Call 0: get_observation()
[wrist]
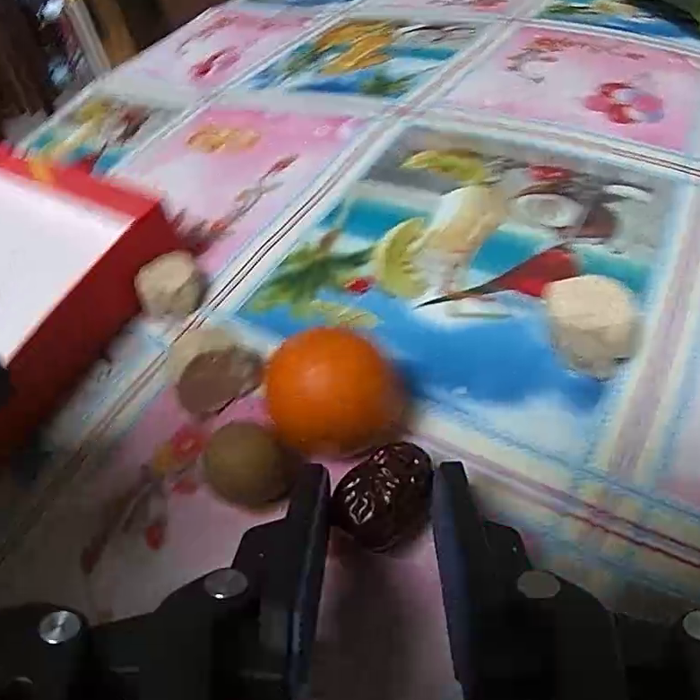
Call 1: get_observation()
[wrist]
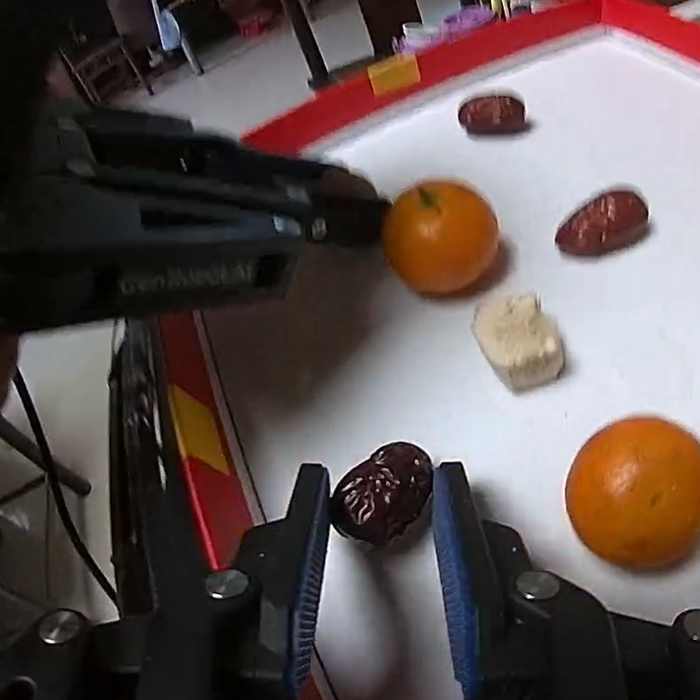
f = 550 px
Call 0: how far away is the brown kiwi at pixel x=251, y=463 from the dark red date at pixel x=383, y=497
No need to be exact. ~3 cm
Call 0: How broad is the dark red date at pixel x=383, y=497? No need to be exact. ~3 cm
